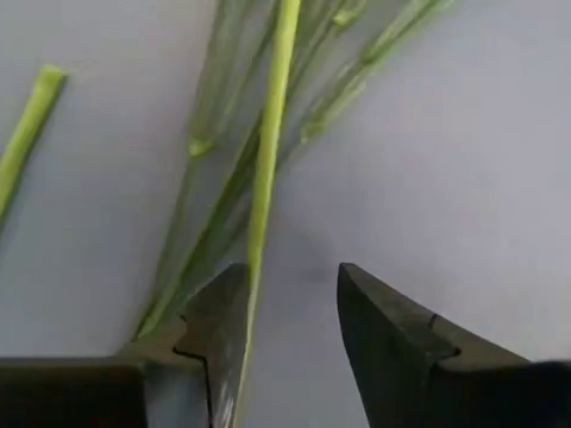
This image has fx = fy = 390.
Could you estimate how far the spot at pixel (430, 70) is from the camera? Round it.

10 cm

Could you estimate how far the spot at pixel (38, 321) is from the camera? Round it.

11 cm

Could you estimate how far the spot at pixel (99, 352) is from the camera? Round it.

11 cm

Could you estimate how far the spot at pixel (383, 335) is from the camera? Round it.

8 cm

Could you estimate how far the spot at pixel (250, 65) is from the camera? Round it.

10 cm

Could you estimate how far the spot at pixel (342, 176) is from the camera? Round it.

10 cm

